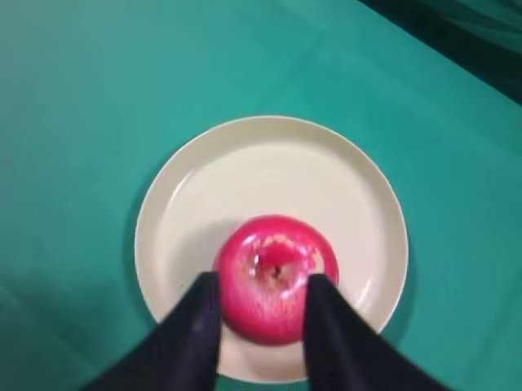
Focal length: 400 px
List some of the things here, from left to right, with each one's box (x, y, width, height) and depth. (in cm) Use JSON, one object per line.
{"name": "white plate", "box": [135, 116, 273, 267], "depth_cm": 30.1}
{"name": "red apple", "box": [215, 215, 123, 130], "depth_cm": 21.9}

